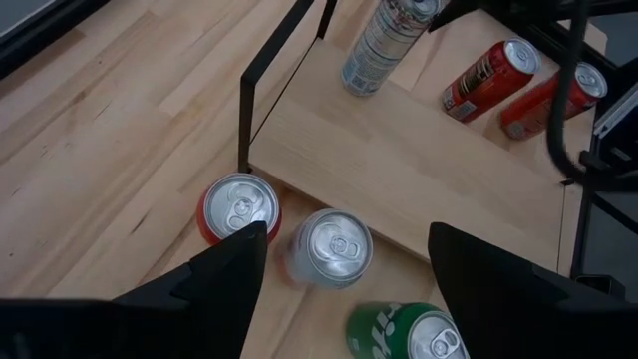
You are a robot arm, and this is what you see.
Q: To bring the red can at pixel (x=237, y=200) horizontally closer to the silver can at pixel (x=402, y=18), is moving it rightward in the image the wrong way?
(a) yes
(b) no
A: (b) no
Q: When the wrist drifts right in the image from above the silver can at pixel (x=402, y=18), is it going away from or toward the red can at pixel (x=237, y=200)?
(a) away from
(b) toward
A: (a) away from
